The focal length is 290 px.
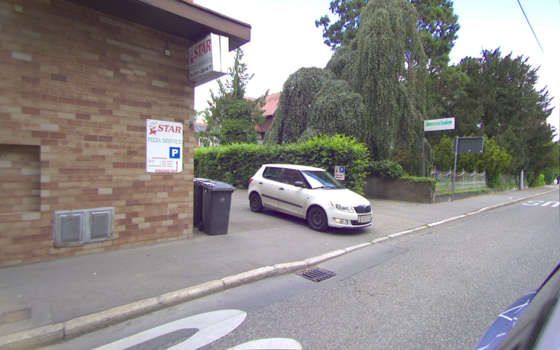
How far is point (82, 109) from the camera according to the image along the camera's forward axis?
14.5ft

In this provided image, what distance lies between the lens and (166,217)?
17.5ft

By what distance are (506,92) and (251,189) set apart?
29302 millimetres

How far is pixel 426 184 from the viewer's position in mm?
13566

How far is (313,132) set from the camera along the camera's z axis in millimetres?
12308

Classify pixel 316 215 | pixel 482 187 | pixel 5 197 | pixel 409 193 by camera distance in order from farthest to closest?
pixel 482 187, pixel 409 193, pixel 316 215, pixel 5 197

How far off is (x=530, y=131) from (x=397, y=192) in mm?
21133

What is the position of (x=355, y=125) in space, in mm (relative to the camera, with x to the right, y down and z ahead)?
(3327, -1881, 12176)

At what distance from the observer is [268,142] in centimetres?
1369

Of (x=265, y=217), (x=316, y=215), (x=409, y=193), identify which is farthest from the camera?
(x=409, y=193)

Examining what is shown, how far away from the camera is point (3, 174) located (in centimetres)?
397

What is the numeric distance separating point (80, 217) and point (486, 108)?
105 feet

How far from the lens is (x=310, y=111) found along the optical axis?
13.5m

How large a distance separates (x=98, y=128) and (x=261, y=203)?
497 centimetres

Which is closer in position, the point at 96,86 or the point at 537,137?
the point at 96,86

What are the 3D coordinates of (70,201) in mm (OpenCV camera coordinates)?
(-3093, 440, 4350)

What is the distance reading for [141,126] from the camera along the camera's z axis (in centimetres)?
500

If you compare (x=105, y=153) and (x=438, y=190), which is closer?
(x=105, y=153)

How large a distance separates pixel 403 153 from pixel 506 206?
41.6ft

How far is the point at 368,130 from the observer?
1477 centimetres

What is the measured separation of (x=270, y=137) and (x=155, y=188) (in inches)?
354

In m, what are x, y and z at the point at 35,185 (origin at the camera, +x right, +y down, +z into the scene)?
(-3.48, 0.20, 4.20)

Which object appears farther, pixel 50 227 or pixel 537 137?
pixel 537 137
